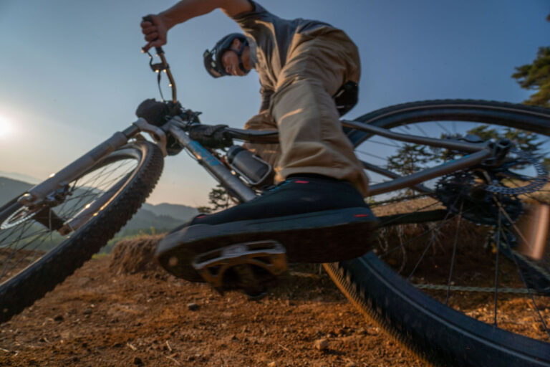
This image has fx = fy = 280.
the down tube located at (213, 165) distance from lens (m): 0.903
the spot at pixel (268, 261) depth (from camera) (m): 0.453
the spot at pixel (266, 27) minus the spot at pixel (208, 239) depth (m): 0.386
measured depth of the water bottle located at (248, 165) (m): 0.864
